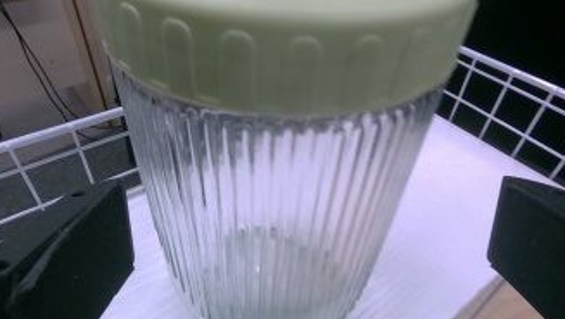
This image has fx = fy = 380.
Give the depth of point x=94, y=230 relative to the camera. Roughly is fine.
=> Looks like 7 centimeters.
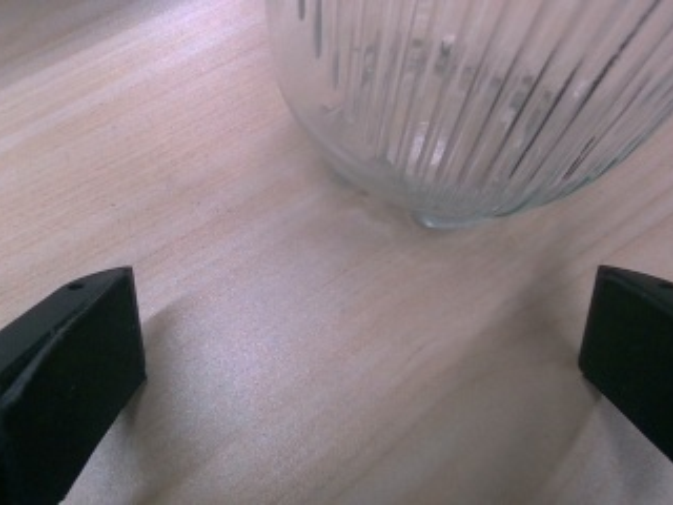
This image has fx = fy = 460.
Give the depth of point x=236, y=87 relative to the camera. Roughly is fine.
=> Looks like 13 centimeters.
